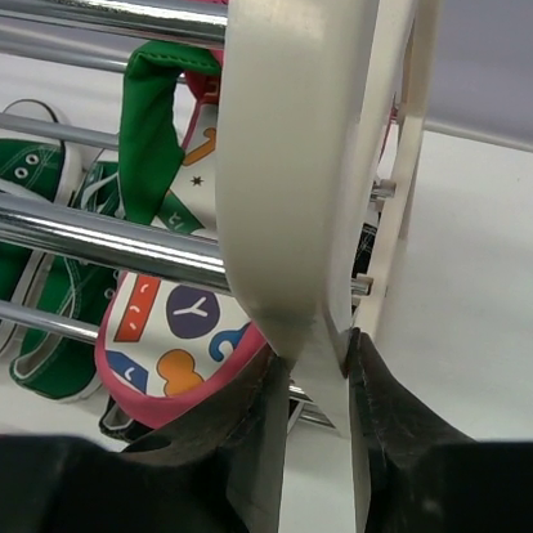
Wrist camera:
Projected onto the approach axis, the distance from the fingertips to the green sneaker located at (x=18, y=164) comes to 275 mm.
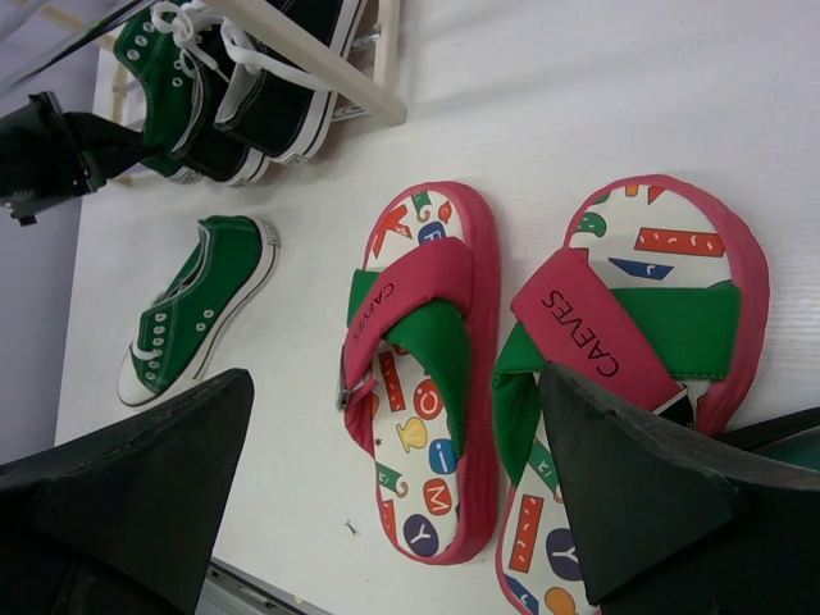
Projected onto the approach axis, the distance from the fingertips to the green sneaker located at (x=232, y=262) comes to 240 mm.
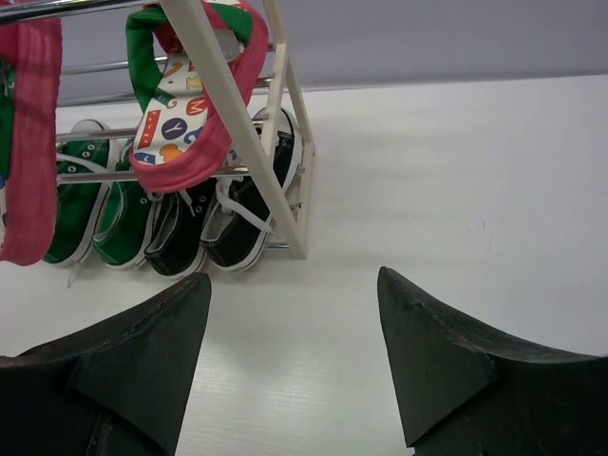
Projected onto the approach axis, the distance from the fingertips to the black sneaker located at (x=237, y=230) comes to 199 mm.
